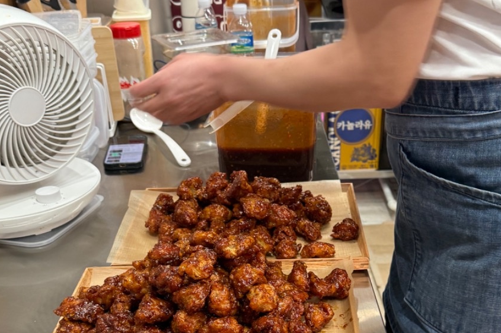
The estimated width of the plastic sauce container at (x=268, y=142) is 15.6 cm.
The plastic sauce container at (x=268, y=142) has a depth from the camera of 126.5 cm.
